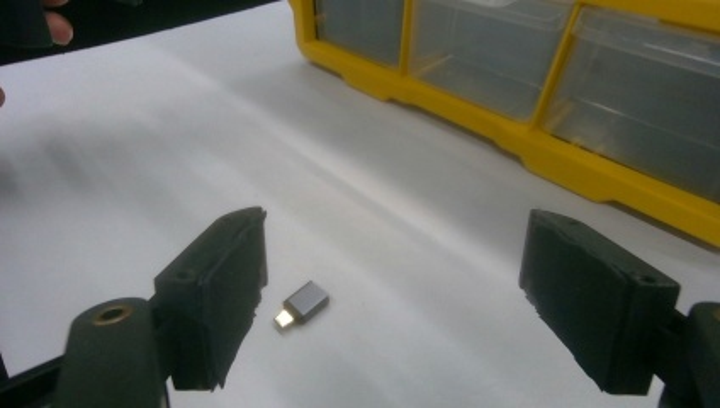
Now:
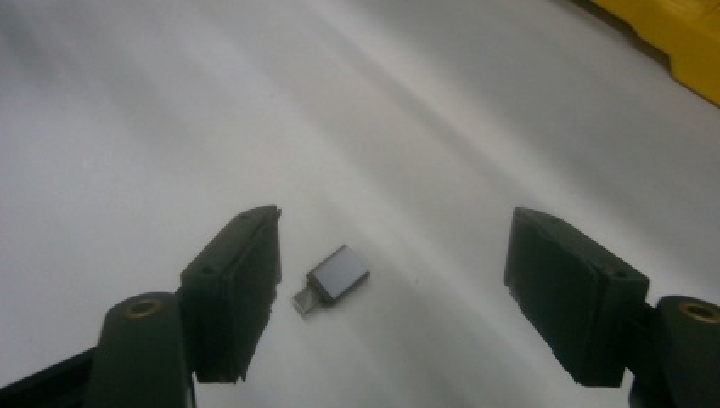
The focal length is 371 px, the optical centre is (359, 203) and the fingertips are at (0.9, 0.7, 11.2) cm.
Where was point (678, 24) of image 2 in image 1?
[517, 137]
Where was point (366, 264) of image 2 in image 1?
[327, 293]
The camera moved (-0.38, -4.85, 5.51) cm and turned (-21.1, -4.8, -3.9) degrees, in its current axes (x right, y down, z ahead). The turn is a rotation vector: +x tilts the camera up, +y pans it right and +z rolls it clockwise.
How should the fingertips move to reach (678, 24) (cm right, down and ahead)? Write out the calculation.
In image 1: (517, 137)
Lens distortion: small
Corrected for the turn = (517, 137) rotated by (21.1, 4.8, 3.9) degrees = (593, -13)
Parallax in x = 593 - 678 = -85 px
Pixels from centre = 593 - 359 = 234 px
Depth = (focal length × move right - pixels from centre × move ahead) / parallax = (371 × (-0.38) - 234 × 5.51) / (-85) = (-140.98 - 1289.34) / (-85) = -1430.32 / (-85) = 16.8 cm
Right of the camera ≈ 14.6 cm
Down from the camera ≈ -8.2 cm
From the fingertips = (right, down, depth) - fingertips = (14.6, -8.2, 16.8) - (0.9, 0.7, 11.2) = (13.7, -8.9, 5.6) cm
Would the fingertips close on that exact spot? no
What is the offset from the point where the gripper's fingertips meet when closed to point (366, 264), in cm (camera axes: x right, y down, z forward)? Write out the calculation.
In image 1: (327, 293)
Lens distortion: small
Corrected for the turn = (327, 293) rotated by (21.1, 4.8, 3.9) degrees = (358, 153)
Parallax in y = 153 - 264 = -111 px
Pixels from centre = 153 - 203 = -50 px
Depth = (focal length × move down - pixels from centre × move ahead) / parallax = (371 × (-4.85) - (-50) × 5.51) / (-111) = (-1799.35 - (-275.5)) / (-111) = -1523.85 / (-111) = 13.7 cm
Right of the camera = (x - centre x) × depth / focal length = (366 - 359) × 13.7 / 371 = 0.3 cm
Down from the camera = (y - centre y) × depth / focal length = (264 - 203) × 13.7 / 371 = 2.3 cm
From the fingertips = (right, down, depth) - fingertips = (0.3, 2.3, 13.7) - (0.9, 0.7, 11.2) = (-0.6, 1.6, 2.5) cm
Would the fingertips close on that exact spot? no
